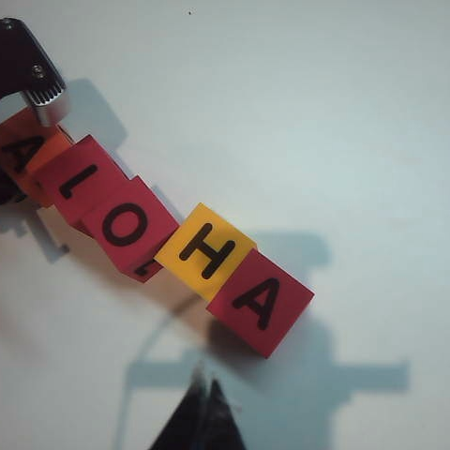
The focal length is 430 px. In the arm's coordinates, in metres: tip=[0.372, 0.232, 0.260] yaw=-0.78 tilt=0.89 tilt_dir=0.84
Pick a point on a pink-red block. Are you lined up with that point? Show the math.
Pink-red block: at (262, 300)
Going straight down, the gripper lands at: (259, 379)
Offset right in the image ≈ 0.005 m
Offset up in the image ≈ 0.048 m
Image right, in the arm's axes = (cos(yaw), sin(yaw)) = (cos(-0.78), sin(-0.78)) = (0.711, -0.703)
Image up, in the arm's axes = (-sin(yaw), cos(yaw)) = (0.703, 0.711)
Move = offset right · image right + offset up · image up = 0.005 · (0.711, -0.703) + 0.048 · (0.703, 0.711) = (0.037, 0.031) m
Goal = tip + move = (0.372, 0.232) + (0.037, 0.031) = (0.409, 0.263) m
Distance to move = √(0.037² + 0.031²) = 0.048 m
Lined up (within 0.02 m)? 0.048 ≥ 0.02, so no
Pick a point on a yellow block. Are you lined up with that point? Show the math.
Yellow block: at (207, 247)
Going straight down, the gripper lands at: (259, 379)
Offset right in the image ≈ -0.032 m
Offset up in the image ≈ 0.082 m
Image right, in the arm's axes = (cos(yaw), sin(yaw)) = (cos(-0.78), sin(-0.78)) = (0.711, -0.703)
Image up, in the arm's axes = (-sin(yaw), cos(yaw)) = (0.703, 0.711)
Move = offset right · image right + offset up · image up = -0.032 · (0.711, -0.703) + 0.082 · (0.703, 0.711) = (0.035, 0.081) m
Goal = tip + move = (0.372, 0.232) + (0.035, 0.081) = (0.407, 0.313) m
Distance to move = √(0.035² + 0.081²) = 0.088 m
Lined up (within 0.02 m)? 0.088 ≥ 0.02, so no
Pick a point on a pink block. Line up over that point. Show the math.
Pink block: at (130, 224)
Going straight down, the gripper lands at: (259, 379)
Offset right in the image ≈ -0.086 m
Offset up in the image ≈ 0.099 m
Image right, in the arm's axes = (cos(yaw), sin(yaw)) = (cos(-0.78), sin(-0.78)) = (0.711, -0.703)
Image up, in the arm's axes = (-sin(yaw), cos(yaw)) = (0.703, 0.711)
Move = offset right · image right + offset up · image up = -0.086 · (0.711, -0.703) + 0.099 · (0.703, 0.711) = (0.008, 0.131) m
Goal = tip + move = (0.372, 0.232) + (0.008, 0.131) = (0.380, 0.363) m
Distance to move = √(0.008² + 0.131²) = 0.131 m
Lined up before the move (within 0.02 m)? 0.131 ≥ 0.02, so no
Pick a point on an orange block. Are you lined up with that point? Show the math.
Orange block: at (23, 144)
Going straight down, the gripper lands at: (259, 379)
Offset right in the image ≈ -0.172 m
Offset up in the image ≈ 0.161 m
Image right, in the arm's axes = (cos(yaw), sin(yaw)) = (cos(-0.78), sin(-0.78)) = (0.711, -0.703)
Image up, in the arm's axes = (-sin(yaw), cos(yaw)) = (0.703, 0.711)
Move = offset right · image right + offset up · image up = -0.172 · (0.711, -0.703) + 0.161 · (0.703, 0.711) = (-0.009, 0.235) m
Goal = tip + move = (0.372, 0.232) + (-0.009, 0.235) = (0.363, 0.467) m
Distance to move = √((-0.009)² + 0.235²) = 0.235 m
Lined up (within 0.02 m)? 0.235 ≥ 0.02, so no
